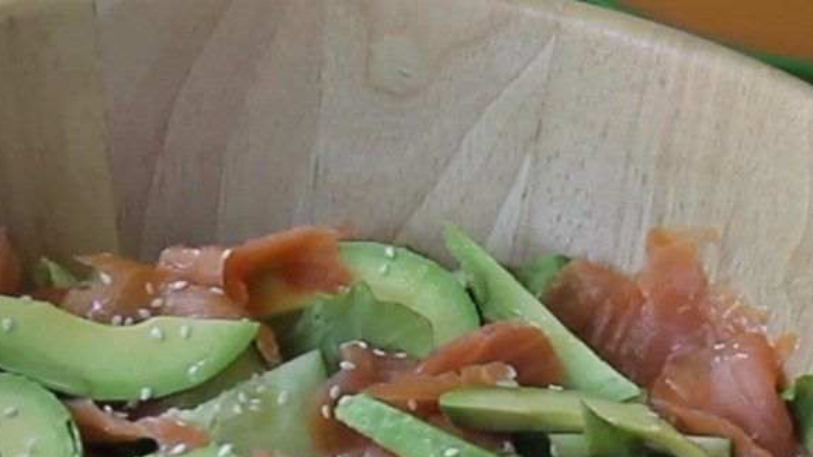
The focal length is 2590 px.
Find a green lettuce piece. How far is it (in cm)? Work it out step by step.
Position in the image: (353, 325)
Edges: (273, 325), (431, 325)
Size in the image = 431 - 273 = 158 px
Actual size ≈ 3.9 cm
Distance = focal length * actual size / size in the image = 2590 * 3.9 / 158 = 63.9 cm
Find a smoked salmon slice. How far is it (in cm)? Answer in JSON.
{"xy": [691, 356], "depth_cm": 64.8}
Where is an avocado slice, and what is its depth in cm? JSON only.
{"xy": [76, 343], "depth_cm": 62.3}
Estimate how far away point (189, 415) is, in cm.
60.8
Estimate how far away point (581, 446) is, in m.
0.61
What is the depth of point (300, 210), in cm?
68.6
